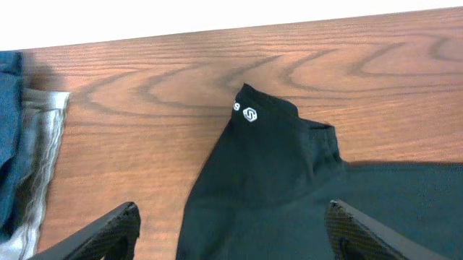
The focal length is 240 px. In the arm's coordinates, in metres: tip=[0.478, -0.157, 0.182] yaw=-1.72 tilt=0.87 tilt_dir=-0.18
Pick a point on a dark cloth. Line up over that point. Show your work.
Dark cloth: pixel (275, 172)
Spot straight below the gripper: (225, 226)
Error right in the picture ~ 0.060 m
Error up in the picture ~ 0.062 m
Picture right, in the arm's axes = (cos(yaw), sin(yaw)) = (cos(-1.72), sin(-1.72)) = (-0.149, -0.989)
Picture up, in the arm's axes = (-sin(yaw), cos(yaw)) = (0.989, -0.149)
Move = error right * picture right + error up * picture up = 0.060 * (-0.149, -0.989) + 0.062 * (0.989, -0.149) = (0.052, -0.069) m
New position = tip + move = (0.478, -0.157) + (0.052, -0.069) = (0.530, -0.226) m
Length of the move = sqrt(0.052**2 + (-0.069)**2) = 0.086 m
Lined up to begin with (within 0.02 m)? 0.086 >= 0.02, so no
